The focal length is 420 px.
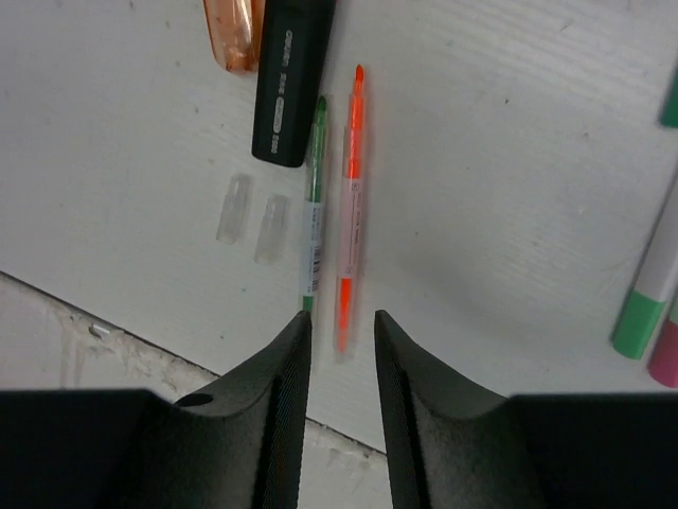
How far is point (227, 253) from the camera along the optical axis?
0.713 ft

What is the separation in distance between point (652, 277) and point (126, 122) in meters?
0.247

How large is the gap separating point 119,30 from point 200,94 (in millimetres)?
46

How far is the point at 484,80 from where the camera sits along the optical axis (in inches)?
6.42

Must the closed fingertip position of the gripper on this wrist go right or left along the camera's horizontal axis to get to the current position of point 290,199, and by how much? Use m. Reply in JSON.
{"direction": "left", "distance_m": 0.026}

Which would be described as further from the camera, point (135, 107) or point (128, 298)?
point (128, 298)

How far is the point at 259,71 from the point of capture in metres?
0.170

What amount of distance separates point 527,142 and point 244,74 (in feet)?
0.405

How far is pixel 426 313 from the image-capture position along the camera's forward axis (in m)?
0.206

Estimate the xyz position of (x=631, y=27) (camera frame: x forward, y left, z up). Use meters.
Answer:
(0.147, -0.102, 0.084)

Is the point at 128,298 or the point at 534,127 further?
the point at 128,298

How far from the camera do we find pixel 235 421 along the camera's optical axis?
58mm

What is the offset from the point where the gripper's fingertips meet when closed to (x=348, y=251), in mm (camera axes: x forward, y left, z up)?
(50, -2, 22)

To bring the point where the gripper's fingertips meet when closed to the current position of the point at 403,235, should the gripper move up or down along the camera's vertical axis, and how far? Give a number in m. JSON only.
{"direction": "up", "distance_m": 0.029}

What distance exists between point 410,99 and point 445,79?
1.6 cm

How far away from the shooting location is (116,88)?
0.196m

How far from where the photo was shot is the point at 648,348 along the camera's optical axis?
190 mm

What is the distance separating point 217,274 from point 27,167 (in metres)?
0.119

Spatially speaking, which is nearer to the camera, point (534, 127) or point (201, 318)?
point (534, 127)

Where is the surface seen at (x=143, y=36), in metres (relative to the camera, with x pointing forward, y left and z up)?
(0.184, 0.091, 0.100)

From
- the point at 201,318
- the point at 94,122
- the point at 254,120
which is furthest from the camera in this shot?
the point at 201,318

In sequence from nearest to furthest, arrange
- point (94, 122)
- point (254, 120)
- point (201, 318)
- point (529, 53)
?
1. point (529, 53)
2. point (254, 120)
3. point (94, 122)
4. point (201, 318)

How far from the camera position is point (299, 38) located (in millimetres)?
158

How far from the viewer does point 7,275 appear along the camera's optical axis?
256mm

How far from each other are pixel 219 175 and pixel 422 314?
0.120 metres

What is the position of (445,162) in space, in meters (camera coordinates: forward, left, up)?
(0.178, -0.042, 0.042)

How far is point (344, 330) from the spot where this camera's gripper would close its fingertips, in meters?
0.070
